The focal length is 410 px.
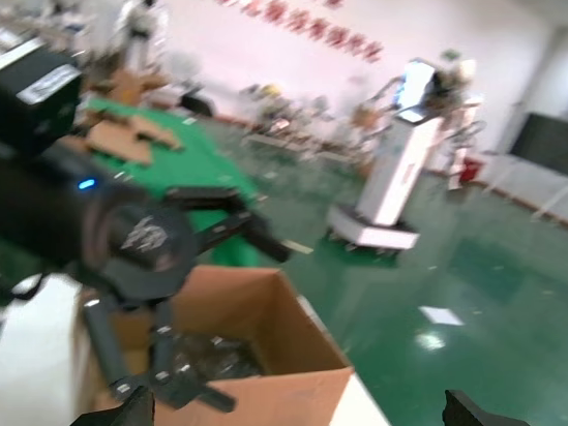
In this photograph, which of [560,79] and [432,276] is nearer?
[432,276]

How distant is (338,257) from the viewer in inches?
124.49

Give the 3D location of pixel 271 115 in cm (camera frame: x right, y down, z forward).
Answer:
(-19.0, -145.6, 610.0)

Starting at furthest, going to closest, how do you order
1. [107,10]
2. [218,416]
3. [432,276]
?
[107,10] > [432,276] > [218,416]

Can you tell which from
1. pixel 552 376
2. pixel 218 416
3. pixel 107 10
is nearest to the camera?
pixel 218 416

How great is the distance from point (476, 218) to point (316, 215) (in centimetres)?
287.1

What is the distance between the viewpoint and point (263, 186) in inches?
168.18

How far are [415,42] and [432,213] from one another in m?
2.837

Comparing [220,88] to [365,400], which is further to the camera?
[220,88]

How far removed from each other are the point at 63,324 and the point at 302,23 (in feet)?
19.962

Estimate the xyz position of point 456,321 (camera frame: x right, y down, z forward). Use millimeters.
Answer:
(1177, 739, 2762)

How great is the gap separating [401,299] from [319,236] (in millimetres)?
921

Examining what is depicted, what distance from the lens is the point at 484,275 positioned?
3.727m

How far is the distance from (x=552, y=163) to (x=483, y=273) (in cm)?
314.3

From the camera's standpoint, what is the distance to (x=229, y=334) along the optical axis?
2.358 feet

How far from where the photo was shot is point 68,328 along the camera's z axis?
0.655 metres

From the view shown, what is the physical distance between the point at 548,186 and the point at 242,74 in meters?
4.859

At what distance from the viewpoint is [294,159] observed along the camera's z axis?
19.521 ft

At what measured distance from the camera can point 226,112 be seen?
6.150 metres

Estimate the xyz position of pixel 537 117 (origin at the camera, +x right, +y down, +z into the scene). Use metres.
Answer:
(3.780, -1.427, 6.132)

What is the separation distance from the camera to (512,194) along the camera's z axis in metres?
6.630

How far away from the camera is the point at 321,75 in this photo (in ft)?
20.643
